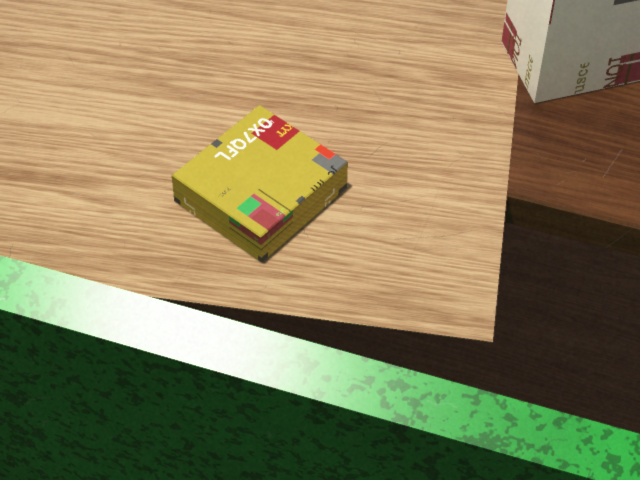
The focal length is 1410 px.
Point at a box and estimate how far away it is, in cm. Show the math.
Location: (260, 182)
Opposite edges: (209, 225), (309, 137)
Apparent size = sqrt((309 - 209)^2 + (225 - 137)^2) = 133 px
Actual size: about 8.4 cm
Distance from the camera = focal length * actual size / apparent size = 1410 * 8.4 / 133 = 89.1 cm
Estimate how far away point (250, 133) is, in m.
0.89
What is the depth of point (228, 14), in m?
1.00
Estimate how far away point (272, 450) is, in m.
0.47
